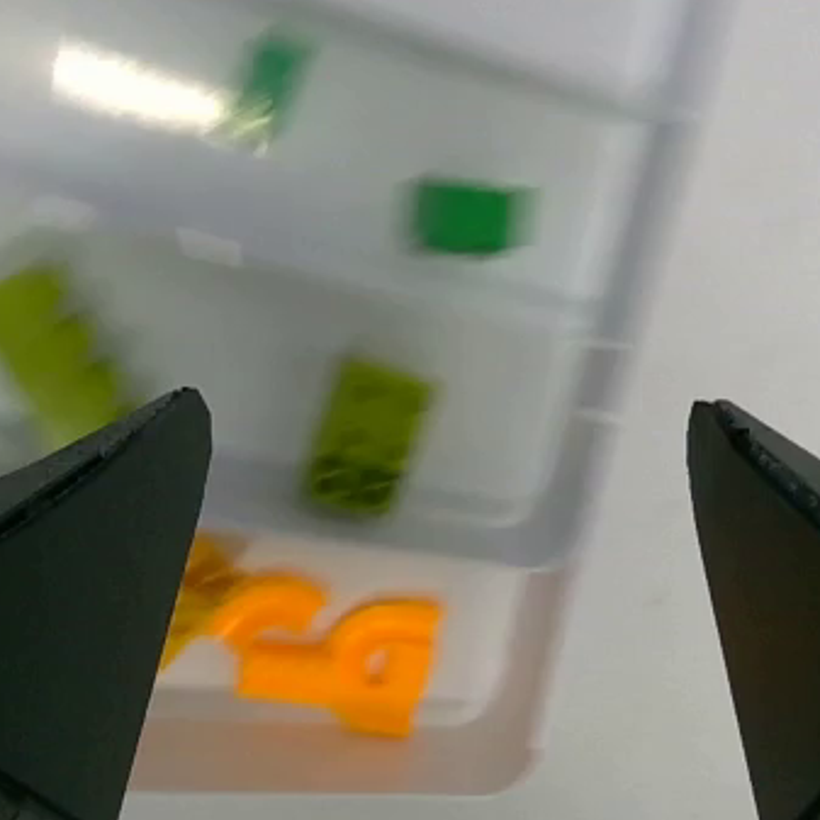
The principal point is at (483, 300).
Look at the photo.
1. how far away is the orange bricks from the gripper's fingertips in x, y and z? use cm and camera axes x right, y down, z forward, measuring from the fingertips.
-4.8, 10.3, 18.2
